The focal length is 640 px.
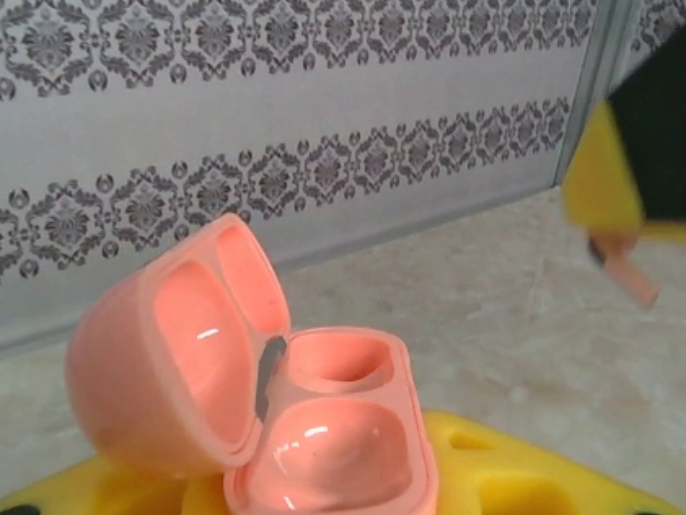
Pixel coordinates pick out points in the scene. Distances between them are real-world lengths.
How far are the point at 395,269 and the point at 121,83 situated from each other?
0.286 meters

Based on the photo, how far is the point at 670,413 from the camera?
459 mm

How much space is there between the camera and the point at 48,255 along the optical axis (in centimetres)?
46.4

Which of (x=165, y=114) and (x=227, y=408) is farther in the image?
(x=165, y=114)

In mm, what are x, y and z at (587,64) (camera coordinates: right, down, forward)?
(300, -237, 776)

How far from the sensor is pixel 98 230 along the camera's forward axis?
48.1 centimetres

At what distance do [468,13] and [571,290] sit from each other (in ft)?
0.936

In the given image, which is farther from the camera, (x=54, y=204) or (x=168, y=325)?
(x=54, y=204)

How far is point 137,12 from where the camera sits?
42.5 cm

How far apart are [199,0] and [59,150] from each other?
146 mm

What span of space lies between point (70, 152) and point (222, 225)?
0.390 metres

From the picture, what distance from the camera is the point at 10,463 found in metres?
0.366

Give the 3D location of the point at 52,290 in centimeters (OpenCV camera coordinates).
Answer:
(-21.8, 2.5, 47.9)

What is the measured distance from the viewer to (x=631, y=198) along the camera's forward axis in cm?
16.2

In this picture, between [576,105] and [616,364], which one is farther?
[576,105]

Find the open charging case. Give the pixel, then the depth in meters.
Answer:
[328,440], 0.074 meters

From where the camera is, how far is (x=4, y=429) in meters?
0.387

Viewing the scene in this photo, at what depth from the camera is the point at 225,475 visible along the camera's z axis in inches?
2.59
